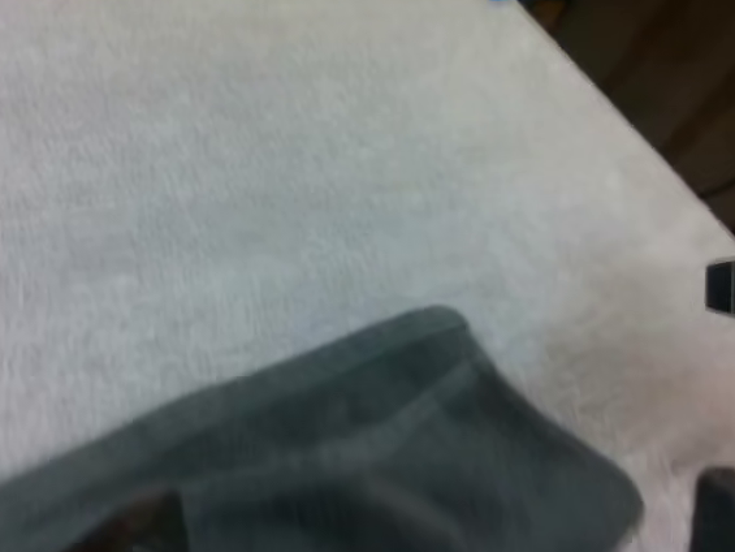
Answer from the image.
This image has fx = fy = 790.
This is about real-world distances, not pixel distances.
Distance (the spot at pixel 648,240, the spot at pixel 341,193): 9 in
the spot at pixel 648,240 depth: 21 in
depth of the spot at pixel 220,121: 16 in
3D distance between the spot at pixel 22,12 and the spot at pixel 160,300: 7 in
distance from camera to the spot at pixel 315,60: 19 in
